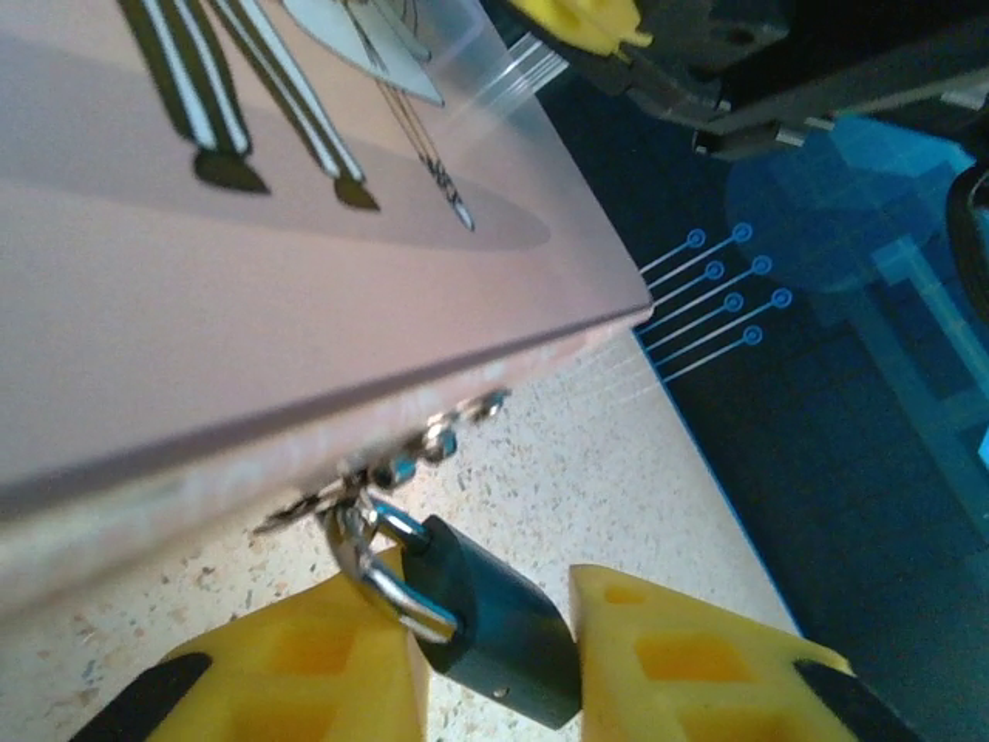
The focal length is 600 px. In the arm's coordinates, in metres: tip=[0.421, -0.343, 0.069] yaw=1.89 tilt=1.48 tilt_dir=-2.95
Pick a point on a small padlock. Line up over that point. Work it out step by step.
Small padlock: at (492, 626)
Going straight down, the gripper lands at: (268, 694)
Error right in the image ≈ -0.011 m, after correcting for the viewing angle (in raw pixels, the point is right of the landing spot)
Error up in the image ≈ -0.013 m, after correcting for the viewing angle (in raw pixels, the point is above the landing spot)
Image right, in the arm's axes = (cos(yaw), sin(yaw)) = (cos(1.89), sin(1.89)) = (-0.314, 0.949)
Image up, in the arm's axes = (-sin(yaw), cos(yaw)) = (-0.949, -0.314)
Move = error right × image right + error up × image up = -0.011 × (-0.314, 0.949) + (-0.013) × (-0.949, -0.314) = (0.016, -0.006) m
Target = tip + move = (0.421, -0.343) + (0.016, -0.006) = (0.437, -0.349) m
Length of the move = √(0.016² + (-0.006)²) = 0.017 m
Lined up before the move (within 0.02 m)? 0.017 < 0.02, so yes
